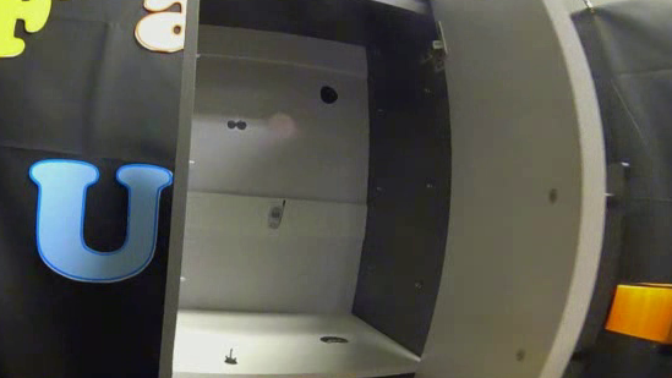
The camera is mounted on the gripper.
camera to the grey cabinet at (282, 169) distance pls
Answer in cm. Approximately 71.5 cm
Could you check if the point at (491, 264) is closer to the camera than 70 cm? Yes
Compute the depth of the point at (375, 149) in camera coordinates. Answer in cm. Approximately 76.4 cm
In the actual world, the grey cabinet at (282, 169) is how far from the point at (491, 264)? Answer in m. Approximately 0.426 m
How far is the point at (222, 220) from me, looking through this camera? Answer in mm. Approximately 664 mm
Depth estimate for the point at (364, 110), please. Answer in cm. Approximately 79.7 cm
